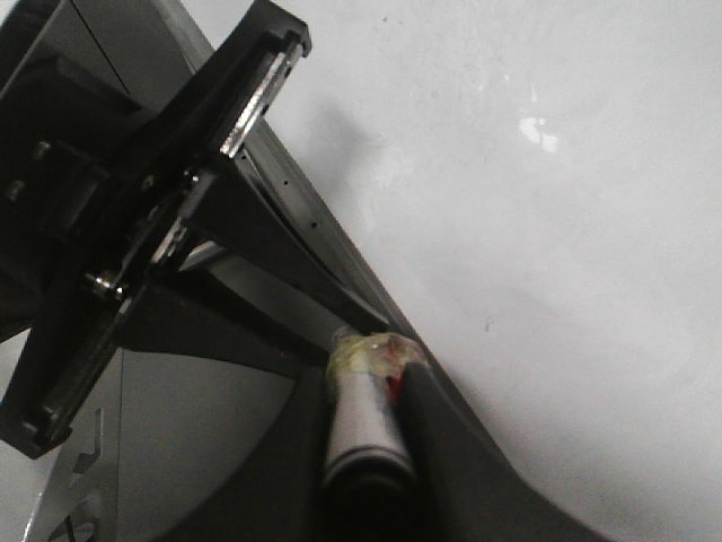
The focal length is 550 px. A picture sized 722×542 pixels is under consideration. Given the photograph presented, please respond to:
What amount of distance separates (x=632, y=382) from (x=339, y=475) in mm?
125

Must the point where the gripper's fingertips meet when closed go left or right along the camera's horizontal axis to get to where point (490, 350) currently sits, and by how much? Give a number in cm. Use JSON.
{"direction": "right", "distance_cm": 4.5}

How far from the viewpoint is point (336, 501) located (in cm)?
7.9

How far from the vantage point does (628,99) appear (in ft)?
0.591

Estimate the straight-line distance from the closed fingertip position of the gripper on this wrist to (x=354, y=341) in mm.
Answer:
18

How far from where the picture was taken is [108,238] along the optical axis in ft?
0.485

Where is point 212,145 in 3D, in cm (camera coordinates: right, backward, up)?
(-4.4, -16.1, 3.3)

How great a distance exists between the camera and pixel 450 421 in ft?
0.291

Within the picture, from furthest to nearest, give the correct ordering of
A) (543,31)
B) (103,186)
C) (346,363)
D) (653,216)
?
(543,31)
(653,216)
(103,186)
(346,363)

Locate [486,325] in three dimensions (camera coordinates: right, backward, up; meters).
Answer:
(0.044, -0.202, -0.024)

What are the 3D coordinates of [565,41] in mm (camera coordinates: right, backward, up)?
(70, -194, 76)

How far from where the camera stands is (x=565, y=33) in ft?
0.638

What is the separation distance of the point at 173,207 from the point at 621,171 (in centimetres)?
13.8

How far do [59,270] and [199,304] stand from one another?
38 mm

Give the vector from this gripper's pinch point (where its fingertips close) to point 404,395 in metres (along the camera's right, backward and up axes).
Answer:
(0.006, 0.019, 0.007)

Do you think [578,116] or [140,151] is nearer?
[140,151]

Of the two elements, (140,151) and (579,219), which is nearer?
(140,151)

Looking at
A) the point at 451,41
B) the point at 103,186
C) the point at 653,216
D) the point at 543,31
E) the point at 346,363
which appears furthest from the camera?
the point at 451,41

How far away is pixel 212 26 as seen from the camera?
12.86 inches

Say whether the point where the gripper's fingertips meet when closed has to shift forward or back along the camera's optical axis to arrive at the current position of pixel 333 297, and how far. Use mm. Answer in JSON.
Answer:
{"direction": "forward", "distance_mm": 60}

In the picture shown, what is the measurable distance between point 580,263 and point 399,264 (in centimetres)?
7.4

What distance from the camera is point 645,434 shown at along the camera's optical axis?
167 millimetres

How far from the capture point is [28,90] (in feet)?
0.476

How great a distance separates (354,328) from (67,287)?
85mm

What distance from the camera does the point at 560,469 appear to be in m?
0.183

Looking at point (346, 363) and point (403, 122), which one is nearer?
point (346, 363)

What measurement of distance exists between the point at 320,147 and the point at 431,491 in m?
0.213
